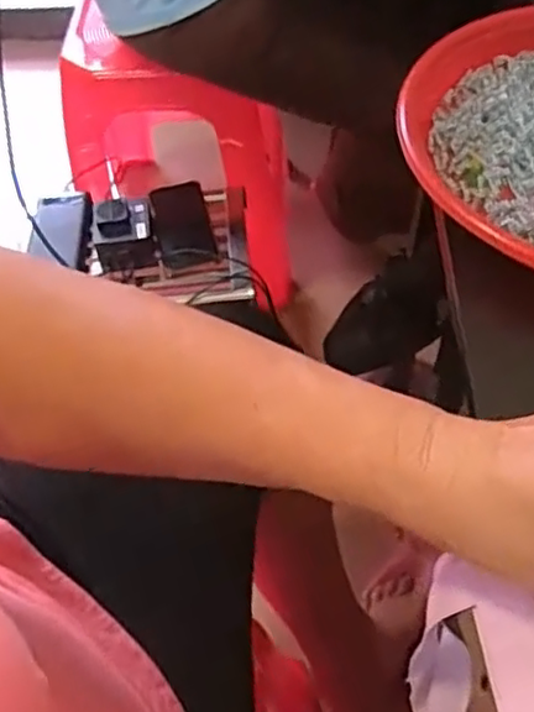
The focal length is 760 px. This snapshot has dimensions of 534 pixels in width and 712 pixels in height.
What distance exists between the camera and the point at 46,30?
5.854 feet

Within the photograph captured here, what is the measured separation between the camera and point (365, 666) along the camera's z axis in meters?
0.851

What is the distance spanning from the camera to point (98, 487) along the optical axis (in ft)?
1.705

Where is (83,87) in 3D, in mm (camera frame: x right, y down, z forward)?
(-256, -374, 1023)

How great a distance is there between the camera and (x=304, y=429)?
27.9 centimetres

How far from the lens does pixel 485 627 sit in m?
0.287

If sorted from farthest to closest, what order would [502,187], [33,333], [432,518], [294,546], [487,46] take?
[294,546] > [487,46] > [502,187] > [33,333] > [432,518]

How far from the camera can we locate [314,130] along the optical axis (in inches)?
49.38

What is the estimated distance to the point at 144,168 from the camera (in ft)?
5.137

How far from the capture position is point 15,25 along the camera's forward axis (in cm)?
176.3

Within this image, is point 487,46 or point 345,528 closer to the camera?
point 487,46

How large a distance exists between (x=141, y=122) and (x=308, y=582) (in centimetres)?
95.2

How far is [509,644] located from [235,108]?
0.930 metres

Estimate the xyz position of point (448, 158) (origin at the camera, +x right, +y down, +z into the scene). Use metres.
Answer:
(0.104, -0.114, 0.425)

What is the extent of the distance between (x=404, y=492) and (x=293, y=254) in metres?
1.054

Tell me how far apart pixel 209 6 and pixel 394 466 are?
77.1cm

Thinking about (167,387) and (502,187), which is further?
(502,187)

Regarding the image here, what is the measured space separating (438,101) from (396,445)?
27.3cm

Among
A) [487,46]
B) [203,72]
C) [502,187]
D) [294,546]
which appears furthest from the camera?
[203,72]

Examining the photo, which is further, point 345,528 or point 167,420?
point 345,528

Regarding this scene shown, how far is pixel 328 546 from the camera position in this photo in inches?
34.11

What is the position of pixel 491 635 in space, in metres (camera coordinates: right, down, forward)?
(0.081, 0.100, 0.285)

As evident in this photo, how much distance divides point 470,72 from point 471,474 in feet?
1.018
